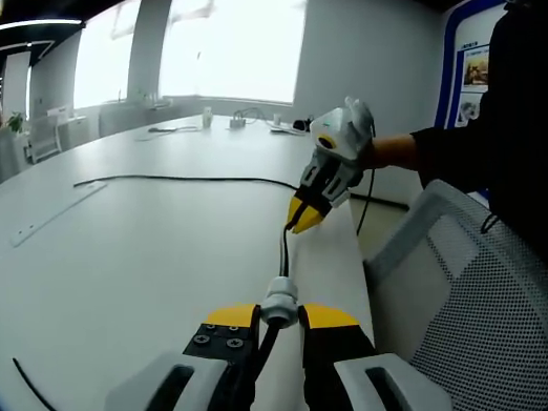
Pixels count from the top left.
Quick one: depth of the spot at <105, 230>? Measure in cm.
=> It's roughly 29.1 centimetres from the lens.
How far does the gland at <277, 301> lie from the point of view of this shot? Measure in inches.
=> I'd say 4.3 inches.
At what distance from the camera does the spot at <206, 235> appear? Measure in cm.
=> Depth: 32.9 centimetres.
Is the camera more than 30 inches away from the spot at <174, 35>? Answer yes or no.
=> yes
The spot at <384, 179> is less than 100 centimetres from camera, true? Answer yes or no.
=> no
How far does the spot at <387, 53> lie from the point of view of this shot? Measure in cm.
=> Somewhere near 165.0 centimetres.
